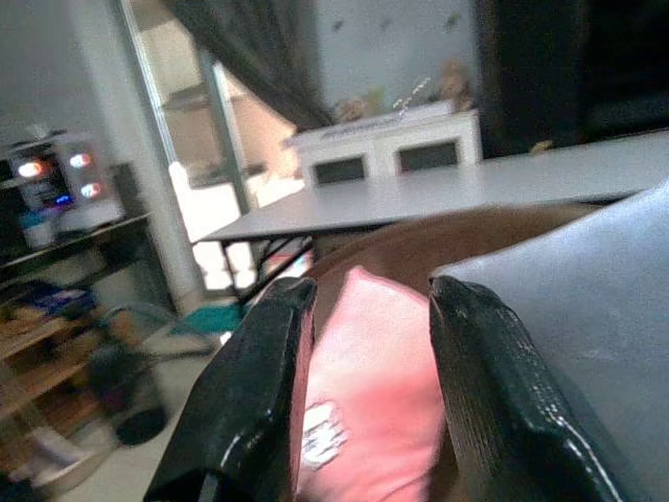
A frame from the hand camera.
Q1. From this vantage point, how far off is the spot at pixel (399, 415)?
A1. about 601 mm

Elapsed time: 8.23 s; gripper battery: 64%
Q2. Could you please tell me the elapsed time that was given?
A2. 8.23 s

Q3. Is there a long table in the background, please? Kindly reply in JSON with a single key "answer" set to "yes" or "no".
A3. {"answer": "yes"}

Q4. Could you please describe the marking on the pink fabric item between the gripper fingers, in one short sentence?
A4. It has a small white patch with dark, blurry markings near its lower left.

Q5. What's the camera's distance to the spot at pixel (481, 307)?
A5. about 76 mm

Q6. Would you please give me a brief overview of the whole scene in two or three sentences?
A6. Two black gripper fingers are in the foreground in front of a soft pink item, with a large greyish surface to the right and a brown rounded shape behind. Further back there is a long table, a white cabinet-like unit and a dark curtain beside a bright window or glass door. On the left, shelves hold assorted items, including a device with glowing lights.

